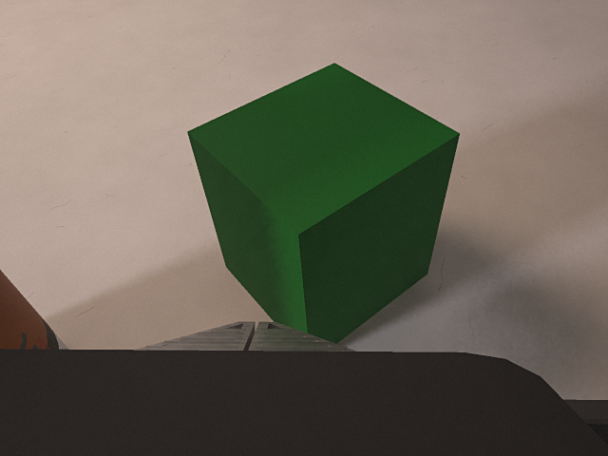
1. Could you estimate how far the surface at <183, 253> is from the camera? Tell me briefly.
Around 194 millimetres.
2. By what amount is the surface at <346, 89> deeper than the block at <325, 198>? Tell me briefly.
32 millimetres more distance.
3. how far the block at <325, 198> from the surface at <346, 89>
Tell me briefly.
Roughly 49 millimetres.
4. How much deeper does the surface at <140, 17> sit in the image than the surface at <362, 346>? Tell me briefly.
About 184 millimetres.
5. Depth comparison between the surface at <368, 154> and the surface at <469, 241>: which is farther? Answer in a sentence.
I think the surface at <469, 241>.
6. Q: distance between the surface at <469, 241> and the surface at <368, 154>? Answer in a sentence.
My estimate is 82 millimetres.
